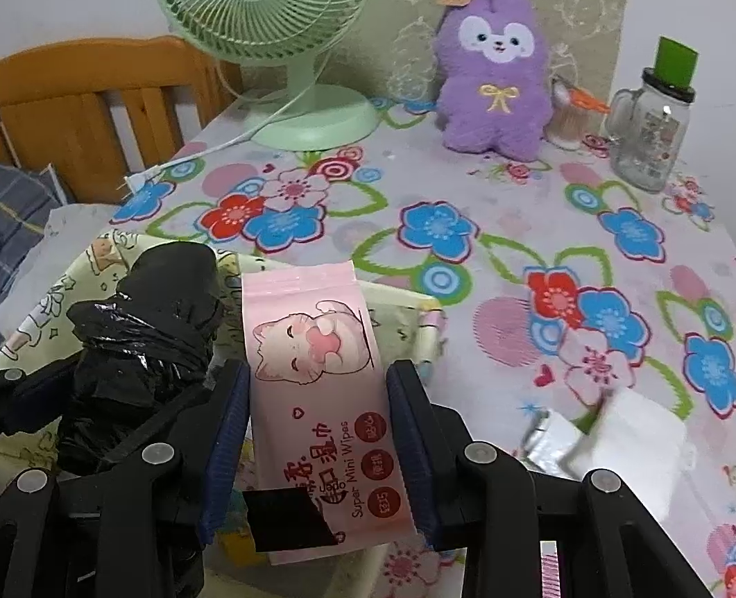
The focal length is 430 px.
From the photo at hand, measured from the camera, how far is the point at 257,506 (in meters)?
0.103

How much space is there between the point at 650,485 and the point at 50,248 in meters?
0.714

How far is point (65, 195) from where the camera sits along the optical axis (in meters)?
0.774

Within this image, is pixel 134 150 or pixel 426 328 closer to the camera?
pixel 426 328

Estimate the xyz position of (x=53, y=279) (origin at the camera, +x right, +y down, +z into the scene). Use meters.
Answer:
(-0.377, -0.016, 0.414)

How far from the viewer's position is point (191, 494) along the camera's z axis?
0.070 metres

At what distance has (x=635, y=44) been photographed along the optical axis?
0.429 m

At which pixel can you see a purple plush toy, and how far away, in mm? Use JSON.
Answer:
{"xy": [495, 67], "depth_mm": 413}

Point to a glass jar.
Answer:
(651,130)

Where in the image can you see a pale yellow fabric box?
(347,592)

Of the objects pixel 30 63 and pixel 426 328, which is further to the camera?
pixel 30 63

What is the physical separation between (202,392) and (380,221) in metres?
0.274

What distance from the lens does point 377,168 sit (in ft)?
1.452

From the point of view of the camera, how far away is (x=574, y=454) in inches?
8.27

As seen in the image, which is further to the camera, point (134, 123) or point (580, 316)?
point (134, 123)

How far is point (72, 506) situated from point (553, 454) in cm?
23.7

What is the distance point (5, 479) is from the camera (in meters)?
0.115

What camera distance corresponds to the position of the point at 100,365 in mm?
123

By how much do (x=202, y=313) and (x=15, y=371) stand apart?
0.254 feet

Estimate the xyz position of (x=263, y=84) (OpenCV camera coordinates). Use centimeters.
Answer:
(-15.8, -33.4, 59.2)

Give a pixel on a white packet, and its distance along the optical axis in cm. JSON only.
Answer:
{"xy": [634, 445], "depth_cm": 19.3}
